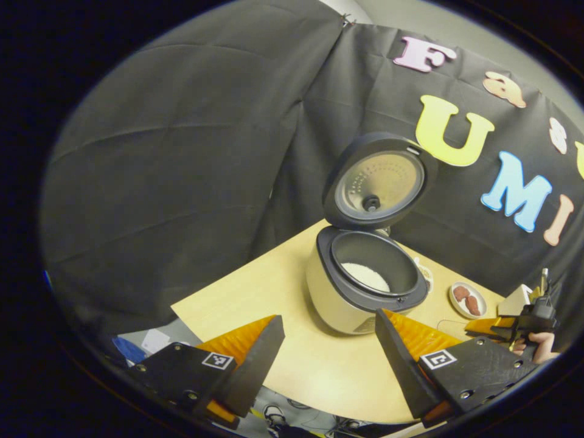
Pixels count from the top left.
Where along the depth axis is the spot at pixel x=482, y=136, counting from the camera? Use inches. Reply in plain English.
The depth is 18 inches.
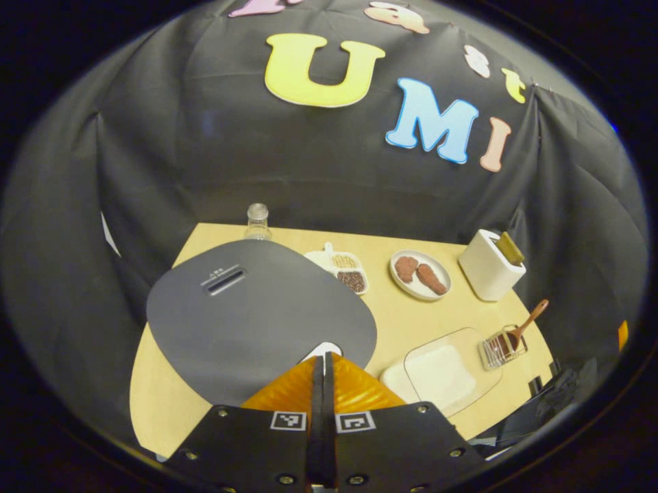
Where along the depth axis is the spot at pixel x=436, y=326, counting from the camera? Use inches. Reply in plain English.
The depth is 19 inches.
